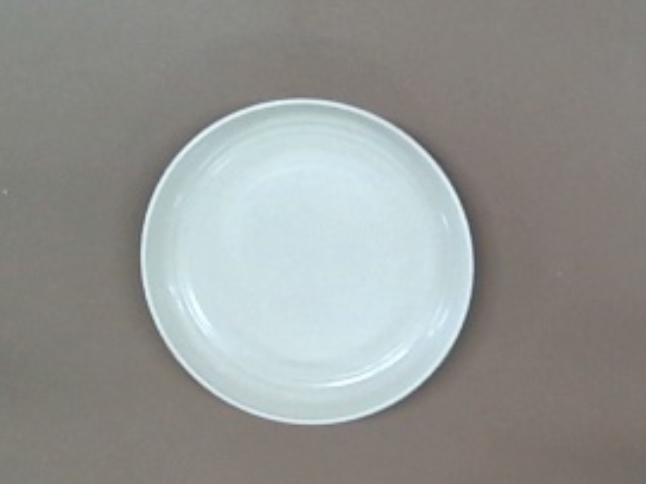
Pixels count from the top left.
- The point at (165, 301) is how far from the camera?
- Approximately 0.582 m
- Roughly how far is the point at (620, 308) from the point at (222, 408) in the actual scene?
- Approximately 0.265 m
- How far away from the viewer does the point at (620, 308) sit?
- Approximately 0.565 m
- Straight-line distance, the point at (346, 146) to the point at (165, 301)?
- Approximately 0.147 m
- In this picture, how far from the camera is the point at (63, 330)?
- Approximately 0.610 m
